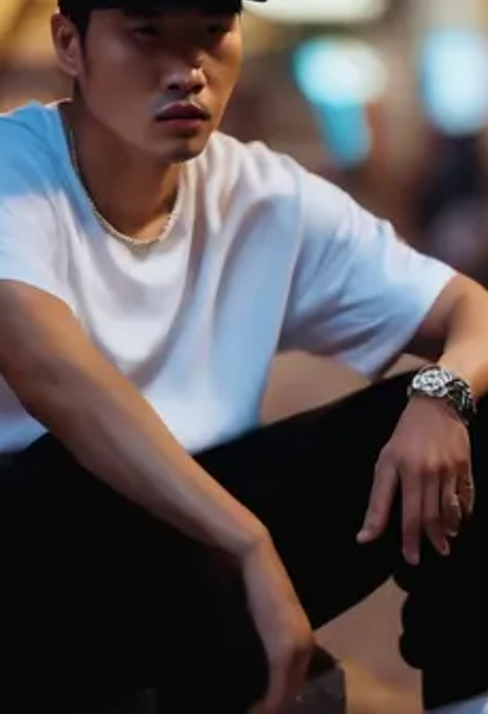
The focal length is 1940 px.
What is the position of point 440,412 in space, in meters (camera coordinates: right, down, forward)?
(0.29, 0.08, 2.85)

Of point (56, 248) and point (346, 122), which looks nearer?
point (56, 248)

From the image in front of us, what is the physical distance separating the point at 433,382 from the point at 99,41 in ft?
2.33

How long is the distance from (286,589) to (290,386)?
7.10m

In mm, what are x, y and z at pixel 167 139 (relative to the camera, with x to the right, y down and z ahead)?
(-114, -323, 2884)

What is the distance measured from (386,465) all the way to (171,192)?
0.58 metres

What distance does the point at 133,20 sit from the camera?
285 cm

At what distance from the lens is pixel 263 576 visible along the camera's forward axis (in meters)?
2.65

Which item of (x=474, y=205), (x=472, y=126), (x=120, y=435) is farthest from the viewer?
(x=472, y=126)

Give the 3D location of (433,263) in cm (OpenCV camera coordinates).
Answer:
(31, -15, 320)

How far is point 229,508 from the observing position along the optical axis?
8.77ft

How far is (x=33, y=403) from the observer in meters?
2.71

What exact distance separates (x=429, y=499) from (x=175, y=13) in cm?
80

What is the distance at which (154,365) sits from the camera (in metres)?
3.03

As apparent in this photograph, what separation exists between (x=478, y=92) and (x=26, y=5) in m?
4.89

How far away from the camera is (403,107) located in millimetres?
22123

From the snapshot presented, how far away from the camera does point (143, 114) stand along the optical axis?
288 centimetres

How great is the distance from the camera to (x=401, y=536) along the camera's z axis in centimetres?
288

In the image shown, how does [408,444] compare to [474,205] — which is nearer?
[408,444]

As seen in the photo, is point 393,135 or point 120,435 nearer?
point 120,435

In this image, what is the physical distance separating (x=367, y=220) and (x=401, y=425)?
1.68 feet

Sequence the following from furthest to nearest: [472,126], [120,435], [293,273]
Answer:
1. [472,126]
2. [293,273]
3. [120,435]

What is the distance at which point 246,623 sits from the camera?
2660mm
